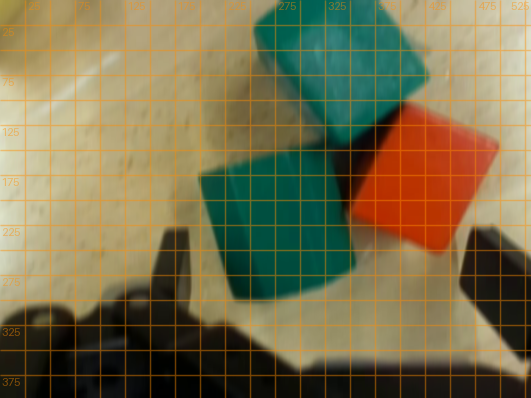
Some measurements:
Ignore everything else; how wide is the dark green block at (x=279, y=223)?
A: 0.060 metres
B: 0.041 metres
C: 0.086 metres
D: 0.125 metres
B
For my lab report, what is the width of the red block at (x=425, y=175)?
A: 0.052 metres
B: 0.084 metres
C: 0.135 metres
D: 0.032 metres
D
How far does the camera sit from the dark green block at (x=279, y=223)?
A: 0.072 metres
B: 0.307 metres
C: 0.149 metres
C
